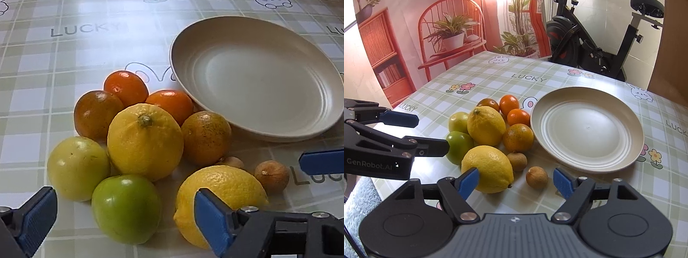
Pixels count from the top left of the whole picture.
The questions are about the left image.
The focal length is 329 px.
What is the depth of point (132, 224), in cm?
19.3
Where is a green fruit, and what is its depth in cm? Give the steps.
Location: (126, 209)
Edges: (91, 209), (161, 209)
Apparent size = 161 - 91 = 70 px
Real size: about 4.4 cm
Depth = focal length * real size / apparent size = 329 * 4.4 / 70 = 20.7 cm
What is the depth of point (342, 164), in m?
0.176
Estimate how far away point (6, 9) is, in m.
0.446
